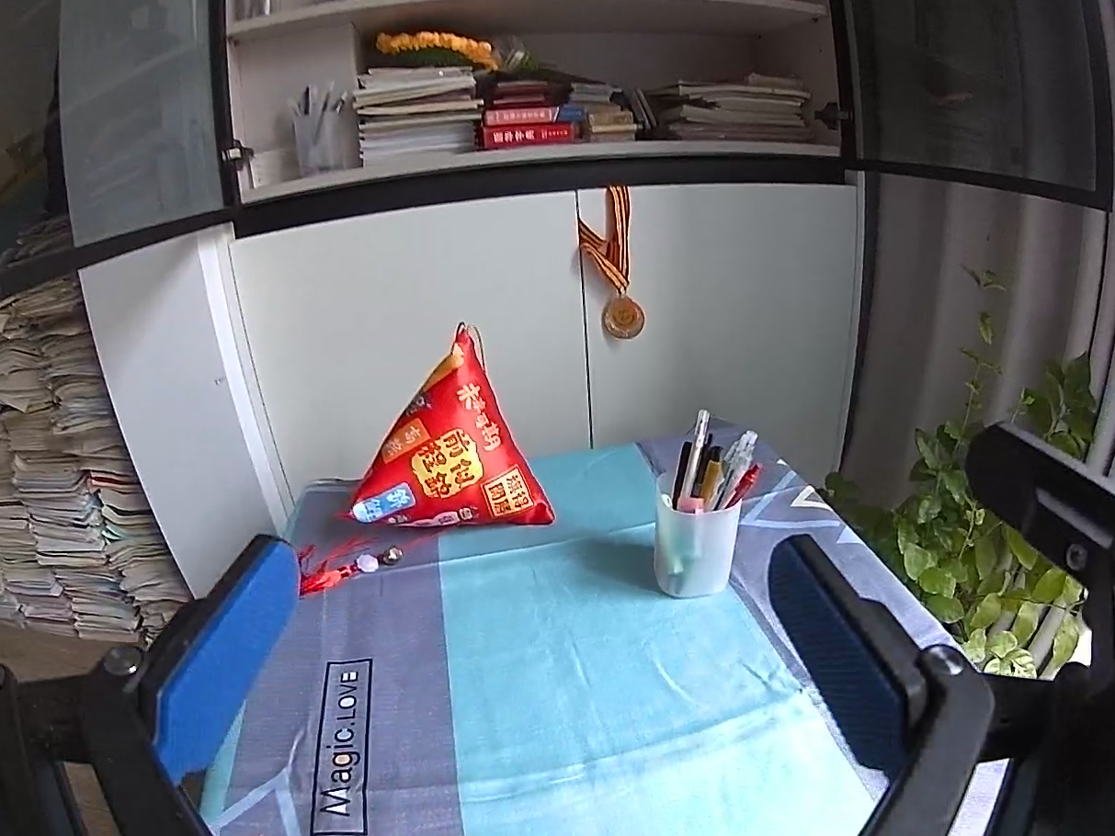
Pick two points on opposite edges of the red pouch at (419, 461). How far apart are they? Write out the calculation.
Physical size ≈ 15.6 cm
Opposite edges: (358, 488), (506, 424)
Apparent size = √((506 − 358)² + (488 − 424)²) = 161 px
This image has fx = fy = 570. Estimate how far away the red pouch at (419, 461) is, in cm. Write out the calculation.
Distance from the camera = focal length × physical size / apparent size = 570 × 15.6 / 161 = 55.2 cm
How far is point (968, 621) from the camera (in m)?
0.546
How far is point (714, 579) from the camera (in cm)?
44.2
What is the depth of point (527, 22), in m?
0.868
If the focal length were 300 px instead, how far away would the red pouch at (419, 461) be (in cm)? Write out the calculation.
Distance from the camera = focal length × physical size / apparent size = 300 × 15.6 / 161 = 29.1 cm
